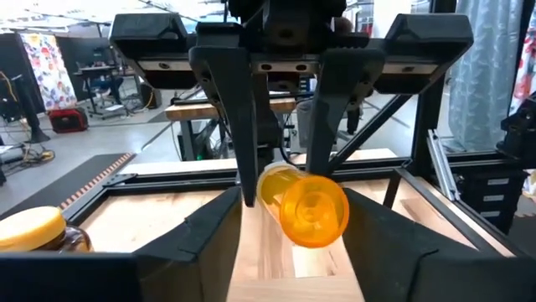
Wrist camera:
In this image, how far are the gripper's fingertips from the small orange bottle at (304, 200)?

15 millimeters

